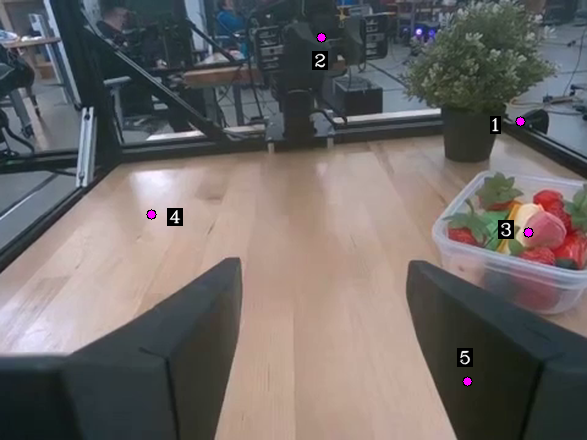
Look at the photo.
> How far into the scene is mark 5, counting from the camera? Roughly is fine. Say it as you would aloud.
three inches
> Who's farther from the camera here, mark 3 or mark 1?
mark 1
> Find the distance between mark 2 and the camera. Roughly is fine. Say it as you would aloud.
twenty-one inches
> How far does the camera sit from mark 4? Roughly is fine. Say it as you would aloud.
twenty-two inches
